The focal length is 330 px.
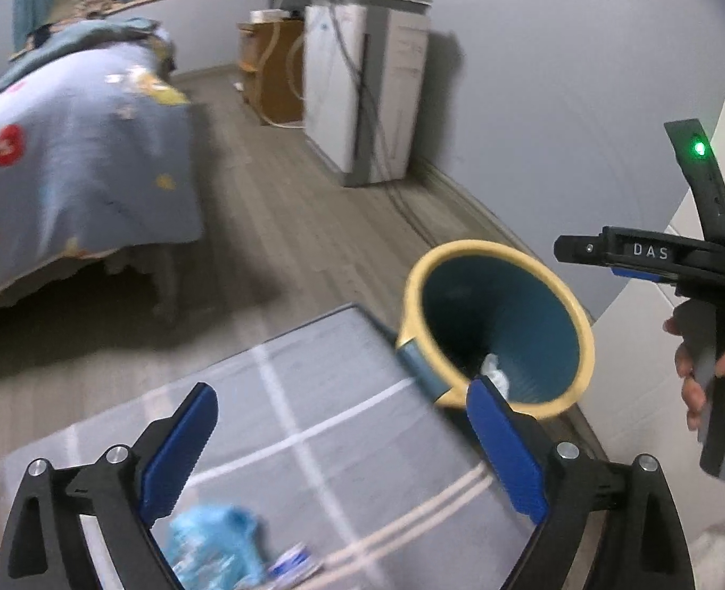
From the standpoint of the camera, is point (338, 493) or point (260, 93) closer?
point (338, 493)

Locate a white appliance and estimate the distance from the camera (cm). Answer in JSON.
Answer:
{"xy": [370, 91], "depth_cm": 77.1}

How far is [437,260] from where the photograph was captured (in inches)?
16.24

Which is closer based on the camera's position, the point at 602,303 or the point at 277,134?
the point at 602,303

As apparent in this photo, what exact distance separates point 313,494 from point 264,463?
53mm

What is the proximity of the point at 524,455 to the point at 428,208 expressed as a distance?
3.143 feet

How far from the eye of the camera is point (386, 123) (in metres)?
0.872

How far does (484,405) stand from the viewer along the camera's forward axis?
10.0 cm

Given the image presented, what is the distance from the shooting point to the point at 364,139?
0.883 metres

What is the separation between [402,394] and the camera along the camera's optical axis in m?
0.318

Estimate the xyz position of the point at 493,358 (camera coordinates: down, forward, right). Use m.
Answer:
(0.112, 0.541, 0.233)

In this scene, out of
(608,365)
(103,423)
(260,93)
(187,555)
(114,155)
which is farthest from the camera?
(260,93)

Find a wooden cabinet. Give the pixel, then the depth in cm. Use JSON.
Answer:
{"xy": [274, 70], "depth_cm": 112.1}

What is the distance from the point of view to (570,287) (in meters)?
0.675

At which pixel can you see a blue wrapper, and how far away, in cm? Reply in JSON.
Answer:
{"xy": [216, 550], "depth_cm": 17.9}

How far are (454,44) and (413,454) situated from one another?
975 millimetres

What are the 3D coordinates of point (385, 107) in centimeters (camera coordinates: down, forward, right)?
(-53.4, 82.7, 7.1)

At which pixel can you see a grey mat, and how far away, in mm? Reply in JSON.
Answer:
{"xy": [343, 369], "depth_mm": 332}

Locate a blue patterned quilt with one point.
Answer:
(24, 167)

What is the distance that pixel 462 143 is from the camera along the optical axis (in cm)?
85.0

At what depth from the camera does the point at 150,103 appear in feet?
1.205

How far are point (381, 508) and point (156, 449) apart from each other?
0.243 metres
